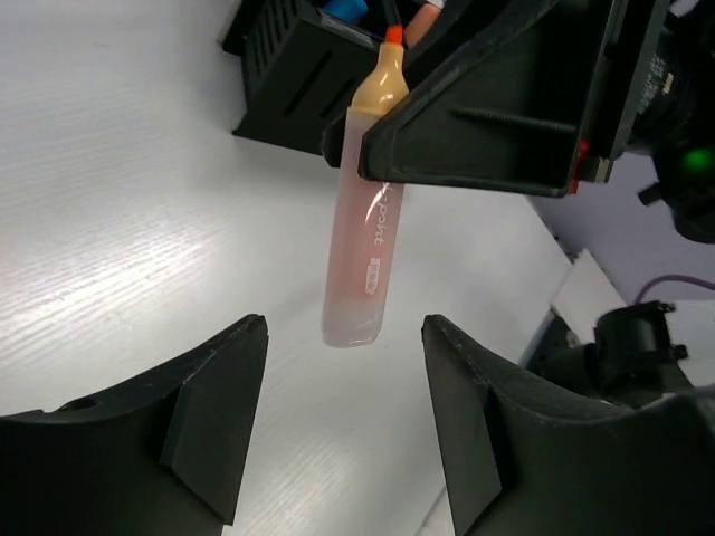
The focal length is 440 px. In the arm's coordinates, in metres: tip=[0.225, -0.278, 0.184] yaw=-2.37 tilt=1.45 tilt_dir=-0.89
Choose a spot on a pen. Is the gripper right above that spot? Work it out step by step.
Pen: at (361, 240)
Where the gripper would land: (343, 321)
Offset right in the image: about -0.007 m, after correcting for the viewing angle (in raw pixels, the point is right of the landing spot)
Offset up in the image: about 0.018 m
Image right, in the arm's axes = (cos(yaw), sin(yaw)) = (cos(-2.37), sin(-2.37)) = (-0.717, -0.697)
Image up, in the arm's axes = (-sin(yaw), cos(yaw)) = (0.697, -0.717)
Move = offset right * image right + offset up * image up = -0.007 * (-0.717, -0.697) + 0.018 * (0.697, -0.717) = (0.018, -0.008) m
Goal = tip + move = (0.225, -0.278) + (0.018, -0.008) = (0.243, -0.286) m
Length of the move = sqrt(0.018^2 + (-0.008)^2) = 0.01970 m
Lined up (within 0.02 m)? 0.01970 < 0.02, so yes
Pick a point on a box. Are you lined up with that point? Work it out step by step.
Box: at (285, 89)
Where the gripper would land: (343, 321)
Offset right in the image: about 0.004 m
Offset up in the image: about 0.238 m
Image right, in the arm's axes = (cos(yaw), sin(yaw)) = (cos(-2.37), sin(-2.37)) = (-0.717, -0.697)
Image up, in the arm's axes = (-sin(yaw), cos(yaw)) = (0.697, -0.717)
Move = offset right * image right + offset up * image up = 0.004 * (-0.717, -0.697) + 0.238 * (0.697, -0.717) = (0.163, -0.173) m
Goal = tip + move = (0.225, -0.278) + (0.163, -0.173) = (0.388, -0.451) m
Length of the move = sqrt(0.163^2 + (-0.173)^2) = 0.238 m
Lined up (within 0.02 m)? 0.238 >= 0.02, so no
